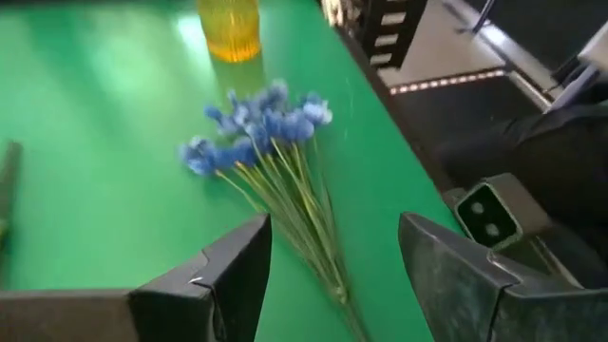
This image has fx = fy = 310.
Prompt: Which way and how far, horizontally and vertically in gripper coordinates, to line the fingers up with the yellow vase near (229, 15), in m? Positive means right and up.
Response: (-0.089, 0.100)

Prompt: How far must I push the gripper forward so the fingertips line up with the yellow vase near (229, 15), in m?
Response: 0.247

